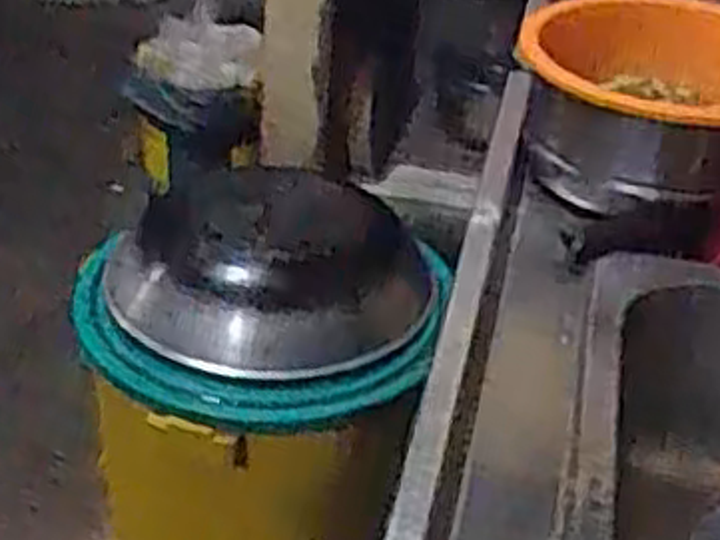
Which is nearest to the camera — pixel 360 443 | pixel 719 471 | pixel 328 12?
pixel 719 471

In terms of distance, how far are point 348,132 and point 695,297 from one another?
148.9cm

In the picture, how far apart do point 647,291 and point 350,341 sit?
0.361m

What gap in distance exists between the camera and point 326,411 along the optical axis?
120.1cm

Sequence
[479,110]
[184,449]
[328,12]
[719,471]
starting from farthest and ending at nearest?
[479,110] > [328,12] > [184,449] > [719,471]

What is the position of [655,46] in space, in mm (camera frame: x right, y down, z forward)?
(262, -199, 1090)

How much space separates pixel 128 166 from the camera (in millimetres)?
2194

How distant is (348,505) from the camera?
1.222 meters

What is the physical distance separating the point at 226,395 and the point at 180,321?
9.5 centimetres

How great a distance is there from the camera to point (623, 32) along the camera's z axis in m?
1.091

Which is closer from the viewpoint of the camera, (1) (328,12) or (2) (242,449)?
(2) (242,449)

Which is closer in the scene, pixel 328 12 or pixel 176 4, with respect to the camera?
pixel 328 12

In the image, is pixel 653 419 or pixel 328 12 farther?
pixel 328 12

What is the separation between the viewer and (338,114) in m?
2.420

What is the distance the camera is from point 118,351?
48.78 inches

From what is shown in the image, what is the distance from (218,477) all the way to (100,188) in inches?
42.10

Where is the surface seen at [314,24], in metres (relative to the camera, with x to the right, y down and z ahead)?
(-0.078, -0.414, 2.025)

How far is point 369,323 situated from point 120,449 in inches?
12.80

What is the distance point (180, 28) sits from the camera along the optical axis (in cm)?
219.2

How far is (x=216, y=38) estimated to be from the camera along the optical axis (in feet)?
7.000

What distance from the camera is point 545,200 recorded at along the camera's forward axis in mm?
1056

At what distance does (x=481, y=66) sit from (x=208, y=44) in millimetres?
507

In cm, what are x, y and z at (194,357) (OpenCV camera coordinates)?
(-17.0, 9.0, 122.0)
